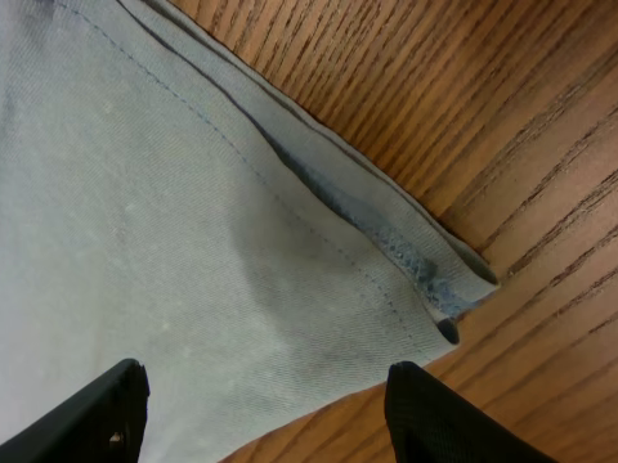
point (484, 374) distance from viewpoint = 0.141 metres
point (372, 418) distance from viewpoint = 0.164 metres
point (252, 349) distance from viewpoint = 0.157 metres
point (604, 421) distance from viewpoint = 0.141 metres
